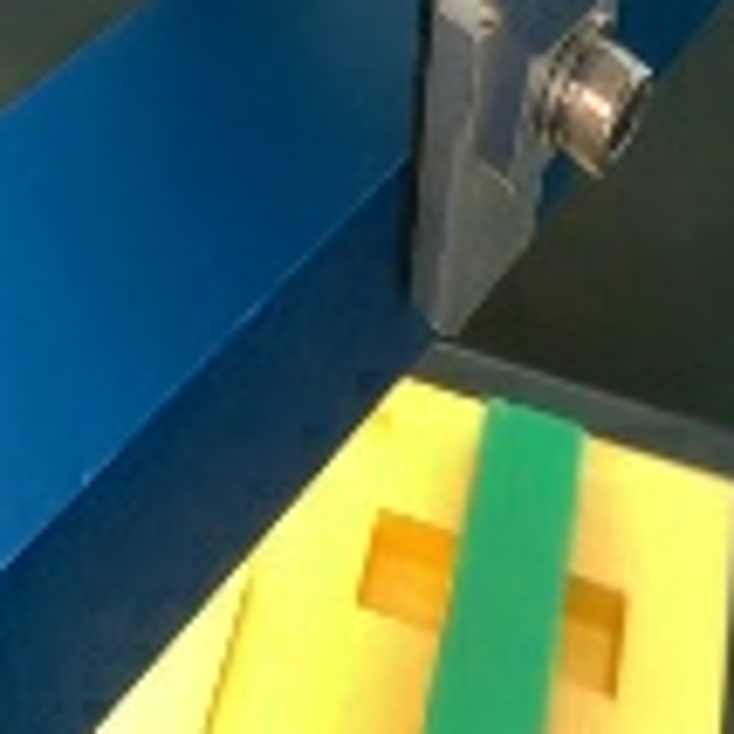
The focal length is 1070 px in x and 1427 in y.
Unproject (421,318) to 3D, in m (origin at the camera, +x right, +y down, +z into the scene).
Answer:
(0.008, -0.006, 0.168)

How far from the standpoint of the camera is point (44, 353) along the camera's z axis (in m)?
0.120

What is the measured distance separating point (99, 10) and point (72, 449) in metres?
0.390

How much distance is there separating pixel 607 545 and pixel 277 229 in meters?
0.300

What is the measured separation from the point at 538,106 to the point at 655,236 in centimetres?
34.2

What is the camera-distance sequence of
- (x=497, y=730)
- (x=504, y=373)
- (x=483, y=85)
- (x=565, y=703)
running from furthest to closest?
(x=504, y=373) > (x=565, y=703) > (x=497, y=730) > (x=483, y=85)

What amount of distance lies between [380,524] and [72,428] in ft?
1.009

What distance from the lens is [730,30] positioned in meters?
0.406

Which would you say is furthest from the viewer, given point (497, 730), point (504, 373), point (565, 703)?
point (504, 373)

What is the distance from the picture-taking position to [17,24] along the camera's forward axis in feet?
1.588

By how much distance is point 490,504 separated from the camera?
38.2cm

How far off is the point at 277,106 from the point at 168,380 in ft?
0.126

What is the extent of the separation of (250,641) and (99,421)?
28.3cm

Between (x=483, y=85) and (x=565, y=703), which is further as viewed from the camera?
(x=565, y=703)

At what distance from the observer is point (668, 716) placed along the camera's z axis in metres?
0.378

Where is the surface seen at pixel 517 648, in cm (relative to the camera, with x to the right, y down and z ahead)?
(4.9, 7.0, 35.9)

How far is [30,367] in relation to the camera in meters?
0.119

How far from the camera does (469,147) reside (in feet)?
0.441

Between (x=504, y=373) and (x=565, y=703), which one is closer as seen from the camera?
(x=565, y=703)

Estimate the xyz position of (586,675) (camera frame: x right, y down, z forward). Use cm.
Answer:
(8.1, 8.7, 40.7)

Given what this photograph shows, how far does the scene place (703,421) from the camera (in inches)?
19.62

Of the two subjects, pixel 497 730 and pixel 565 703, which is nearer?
pixel 497 730

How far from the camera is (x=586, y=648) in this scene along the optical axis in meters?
0.413
